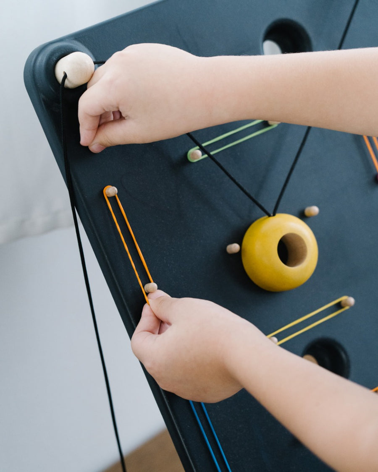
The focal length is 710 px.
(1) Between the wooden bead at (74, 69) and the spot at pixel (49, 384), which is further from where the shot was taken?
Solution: It would be the spot at pixel (49, 384).
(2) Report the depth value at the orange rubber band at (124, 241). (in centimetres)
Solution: The depth is 48 cm.
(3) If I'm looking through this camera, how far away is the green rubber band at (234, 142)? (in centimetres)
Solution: The green rubber band at (234, 142) sits about 53 cm away.
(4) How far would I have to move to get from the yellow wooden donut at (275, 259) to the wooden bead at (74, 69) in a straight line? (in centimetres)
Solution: The distance is about 19 cm.
